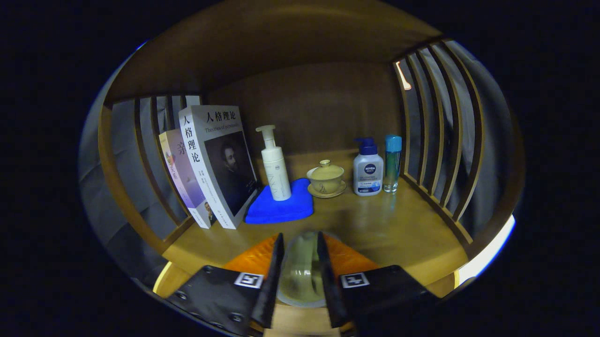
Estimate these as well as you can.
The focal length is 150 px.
Compare the wooden countertop at pixel column 389, row 229 with the white pump bottle at pixel column 275, row 168: which one is closer to the camera? Format: JSON
Answer: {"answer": "wooden countertop"}
Range to the teal cap at pixel column 393, row 143 in m? Format: JSON
Answer: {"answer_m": 0.257}
So how far away from us is the saucer at pixel column 328, row 195 in this picture in m? Format: JSON
Answer: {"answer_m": 0.316}
what is distance between point column 386, row 138 and the dark blue pump at pixel column 368, row 171
Measure in m. Format: JSON
Answer: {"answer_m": 0.084}
In this image, which is closer: point column 278, row 110 or the dark blue pump at pixel column 368, row 171? Format: JSON
Answer: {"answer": "dark blue pump at pixel column 368, row 171"}
Please determine how far apart the teal cap at pixel column 393, row 143 and the wooden back panel at pixel column 318, row 103 are. Measure in m. Format: JSON
Answer: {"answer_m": 0.197}
Along the viewing direction, how far away is the folded blue cloth at pixel column 281, row 206 in m? Format: JSON
Answer: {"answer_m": 0.288}
